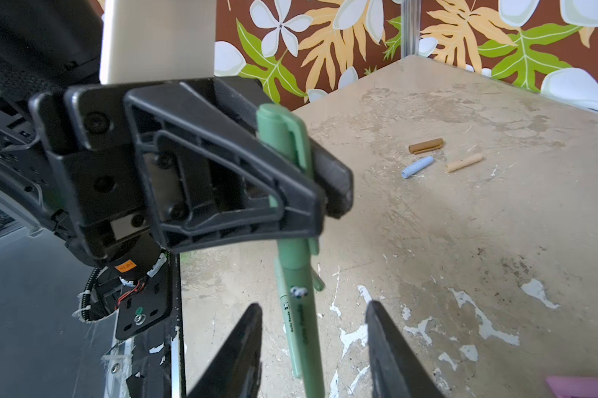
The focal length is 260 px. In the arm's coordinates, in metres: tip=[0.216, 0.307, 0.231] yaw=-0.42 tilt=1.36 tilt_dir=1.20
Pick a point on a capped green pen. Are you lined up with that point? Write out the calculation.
Capped green pen: at (303, 299)
Where the gripper would land if it went straight down: (321, 343)
Gap right in the picture ≈ -0.003 m
Gap up in the picture ≈ 0.010 m
Picture right, in the arm's axes = (cos(yaw), sin(yaw)) = (cos(-0.42), sin(-0.42)) = (0.913, -0.408)
Picture up, in the arm's axes = (-sin(yaw), cos(yaw)) = (0.408, 0.913)
Move = gap right × picture right + gap up × picture up = -0.003 × (0.913, -0.408) + 0.010 × (0.408, 0.913) = (0.001, 0.010) m
New position = tip + move = (0.216, 0.307) + (0.001, 0.010) = (0.217, 0.317) m
Length of the move = √(0.001² + 0.010²) = 0.010 m
Lined up (within 0.02 m)? 0.010 < 0.02, so yes
